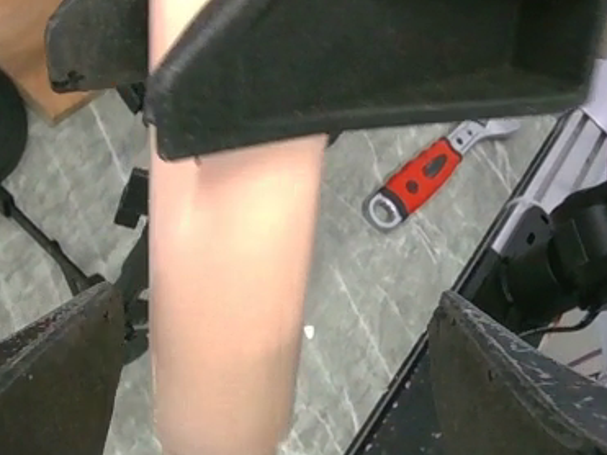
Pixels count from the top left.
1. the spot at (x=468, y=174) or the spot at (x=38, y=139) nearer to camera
The spot at (x=38, y=139)
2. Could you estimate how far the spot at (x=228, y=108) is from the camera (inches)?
Approximately 3.9 inches
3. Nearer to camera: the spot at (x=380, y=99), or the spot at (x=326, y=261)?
The spot at (x=380, y=99)
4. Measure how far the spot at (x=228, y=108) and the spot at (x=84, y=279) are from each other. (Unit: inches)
Approximately 14.6 inches
